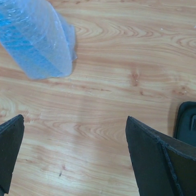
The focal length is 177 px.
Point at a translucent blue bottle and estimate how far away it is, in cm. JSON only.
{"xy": [30, 37], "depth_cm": 24.2}
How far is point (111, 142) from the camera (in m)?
0.334
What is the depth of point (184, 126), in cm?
30.6
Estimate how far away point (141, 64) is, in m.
0.350
